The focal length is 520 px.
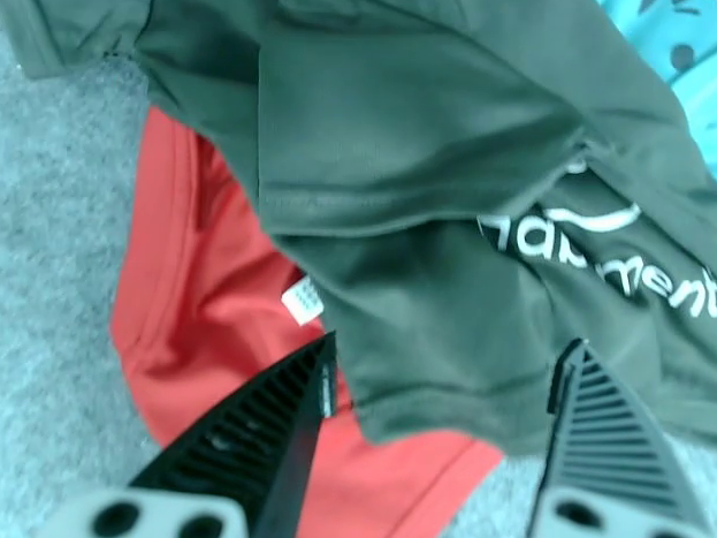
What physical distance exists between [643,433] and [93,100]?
21.4cm

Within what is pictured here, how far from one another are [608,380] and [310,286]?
124mm

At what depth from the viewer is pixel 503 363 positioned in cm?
19.6

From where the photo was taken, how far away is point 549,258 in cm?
20.2

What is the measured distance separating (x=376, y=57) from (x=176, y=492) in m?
0.162

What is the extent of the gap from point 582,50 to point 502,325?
107 millimetres

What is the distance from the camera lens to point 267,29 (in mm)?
195

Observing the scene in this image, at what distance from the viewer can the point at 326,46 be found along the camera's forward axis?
191 millimetres

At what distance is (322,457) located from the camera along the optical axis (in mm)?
213

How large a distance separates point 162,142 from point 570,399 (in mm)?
171

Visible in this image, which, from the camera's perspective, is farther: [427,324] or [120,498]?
[427,324]

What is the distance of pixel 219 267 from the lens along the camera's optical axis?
0.211 m

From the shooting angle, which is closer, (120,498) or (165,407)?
(120,498)

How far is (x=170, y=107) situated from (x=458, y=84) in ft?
0.356

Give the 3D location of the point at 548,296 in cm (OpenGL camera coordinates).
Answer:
(7.4, -1.1, -20.4)

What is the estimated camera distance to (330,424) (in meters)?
0.211

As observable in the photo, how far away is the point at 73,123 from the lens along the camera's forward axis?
0.206 metres

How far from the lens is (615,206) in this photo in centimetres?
21.2

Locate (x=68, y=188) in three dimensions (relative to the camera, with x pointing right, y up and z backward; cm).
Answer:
(-11.6, 3.2, -20.8)

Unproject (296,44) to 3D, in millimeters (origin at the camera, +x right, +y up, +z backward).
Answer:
(-23, 82, -191)
